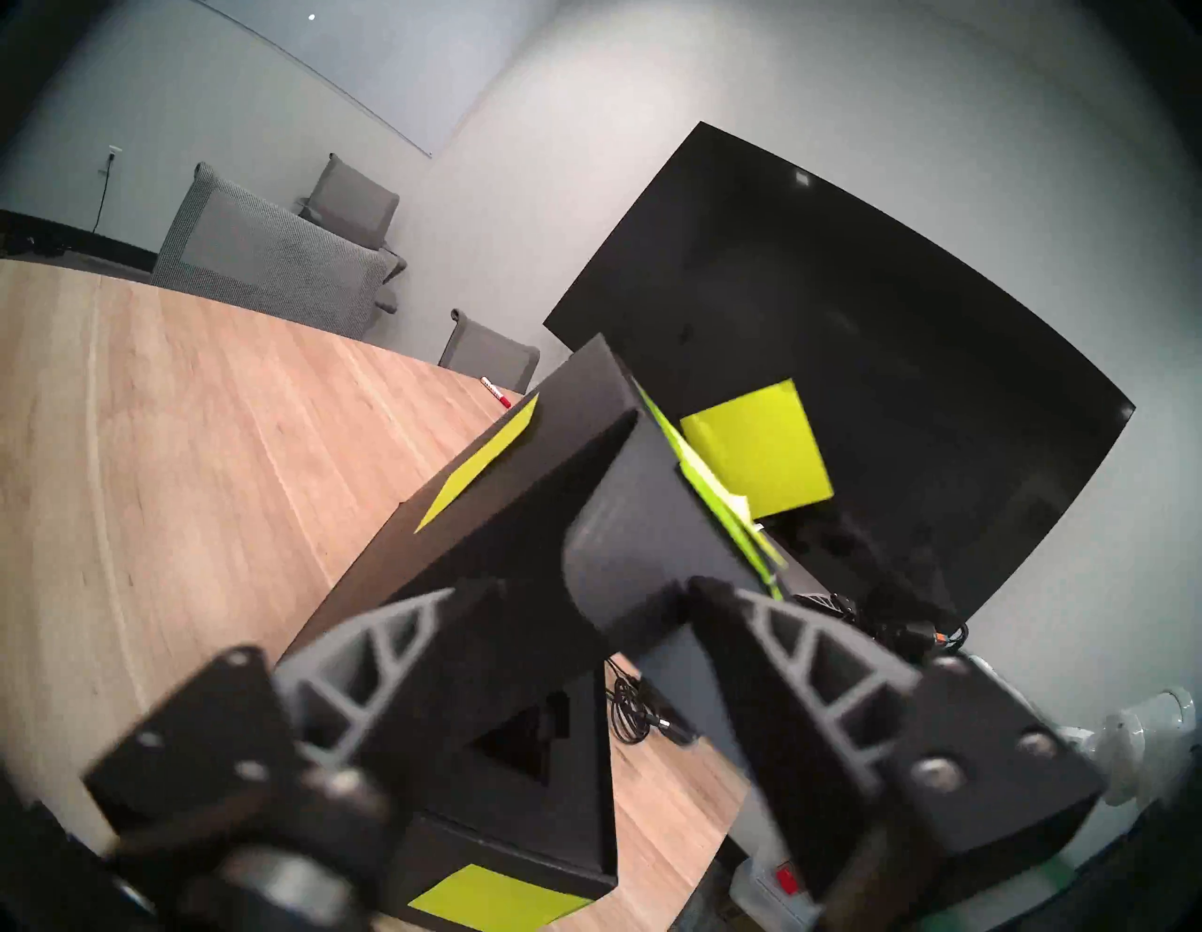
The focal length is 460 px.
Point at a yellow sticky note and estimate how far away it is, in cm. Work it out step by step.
Position in the image: (757, 441)
Opposite edges: (735, 398), (777, 512)
Span in pixels = sqrt((777 - 735)^2 + (512 - 398)^2) = 121 px
Real span: about 7.6 cm
Distance = focal length * real span / span in pixels = 460 * 7.6 / 121 = 28.9 cm
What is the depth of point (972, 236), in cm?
119.8
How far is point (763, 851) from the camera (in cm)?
133.6
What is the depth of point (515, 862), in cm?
19.9
